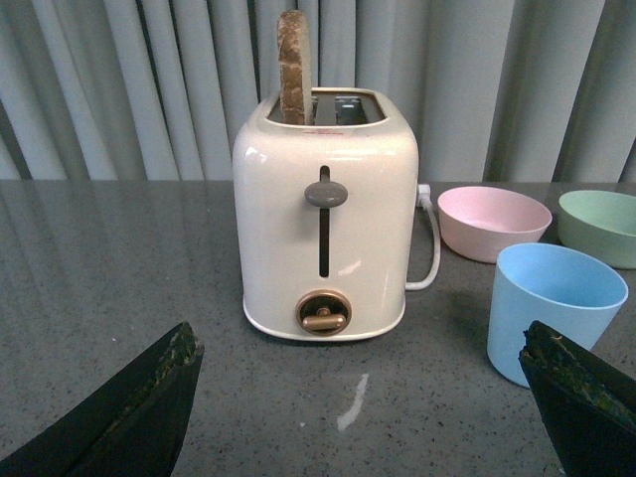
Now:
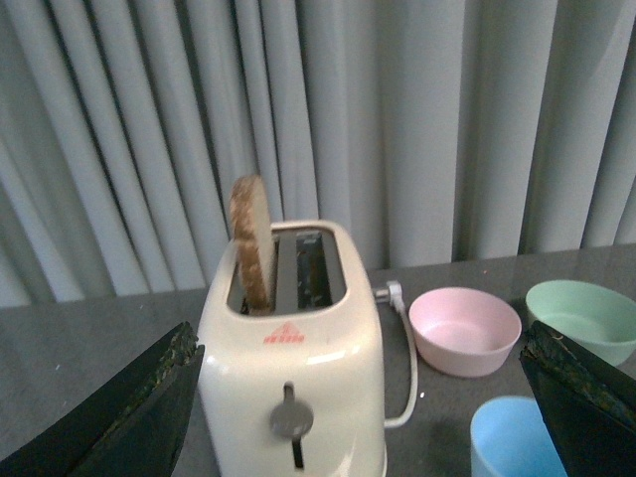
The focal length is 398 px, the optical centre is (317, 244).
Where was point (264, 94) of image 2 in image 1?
out of view
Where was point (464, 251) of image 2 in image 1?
[496, 175]
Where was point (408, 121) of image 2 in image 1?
[458, 18]
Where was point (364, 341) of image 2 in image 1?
[401, 147]
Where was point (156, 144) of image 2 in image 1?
[200, 18]
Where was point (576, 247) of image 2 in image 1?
[615, 181]
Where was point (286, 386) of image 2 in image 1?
[323, 168]
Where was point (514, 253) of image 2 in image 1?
[548, 181]
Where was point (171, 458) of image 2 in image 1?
on the gripper
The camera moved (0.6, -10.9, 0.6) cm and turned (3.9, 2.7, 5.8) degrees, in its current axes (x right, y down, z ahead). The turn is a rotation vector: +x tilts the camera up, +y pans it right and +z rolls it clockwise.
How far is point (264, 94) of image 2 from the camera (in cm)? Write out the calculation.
In image 1: out of view, so can't triangulate
Depth by eye ~ 48.9 cm
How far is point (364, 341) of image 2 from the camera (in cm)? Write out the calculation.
In image 1: (401, 147)
Lens distortion: small
With the camera's turn undone = (401, 147) rotated by (-3.9, -2.7, -5.8) degrees = (372, 169)
Parallax in y = 169 - 341 = -172 px
Pixels from centre = 169 - 244 = -75 px
Depth = (focal length * move down - pixels from centre * move ahead) / parallax = (398 * (-10.9) - (-75) * 0.6) / (-172) = (-4338.2 - (-45)) / (-172) = -4293.2 / (-172) = 25.0 cm
